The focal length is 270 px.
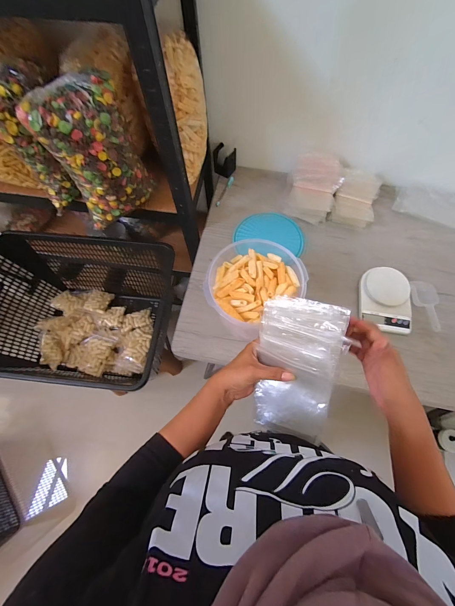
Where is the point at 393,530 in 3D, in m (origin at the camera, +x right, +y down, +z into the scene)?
(0.140, 0.191, 0.226)

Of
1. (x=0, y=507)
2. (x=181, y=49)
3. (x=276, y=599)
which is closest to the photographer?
(x=276, y=599)

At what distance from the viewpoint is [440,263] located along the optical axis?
805mm

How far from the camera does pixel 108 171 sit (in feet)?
1.964

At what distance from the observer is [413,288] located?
73.9cm

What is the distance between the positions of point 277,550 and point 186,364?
1.231 metres

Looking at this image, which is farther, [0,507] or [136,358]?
[0,507]

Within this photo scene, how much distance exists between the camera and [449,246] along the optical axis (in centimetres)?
83.6

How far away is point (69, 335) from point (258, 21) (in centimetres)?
106.0

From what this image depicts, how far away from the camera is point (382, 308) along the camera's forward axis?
0.711 metres

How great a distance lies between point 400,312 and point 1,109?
102.7 cm

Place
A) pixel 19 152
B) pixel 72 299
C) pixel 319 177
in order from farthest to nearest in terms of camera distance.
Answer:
pixel 72 299
pixel 319 177
pixel 19 152

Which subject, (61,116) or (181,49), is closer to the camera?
(61,116)

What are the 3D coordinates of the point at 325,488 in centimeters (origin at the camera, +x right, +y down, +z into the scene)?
(9.5, 17.9, 25.8)

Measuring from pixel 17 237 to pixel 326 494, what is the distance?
3.514 feet

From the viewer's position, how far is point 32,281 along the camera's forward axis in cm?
94.7

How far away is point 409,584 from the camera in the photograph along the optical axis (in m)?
0.178

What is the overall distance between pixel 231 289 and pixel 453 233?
0.781m

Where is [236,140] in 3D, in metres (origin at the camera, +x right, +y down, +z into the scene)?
(0.029, -0.534, 0.879)

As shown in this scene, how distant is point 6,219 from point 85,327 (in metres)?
0.569

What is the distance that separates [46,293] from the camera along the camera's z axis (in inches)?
39.39

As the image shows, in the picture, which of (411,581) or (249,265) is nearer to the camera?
(411,581)

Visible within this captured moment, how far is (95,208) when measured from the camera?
702mm
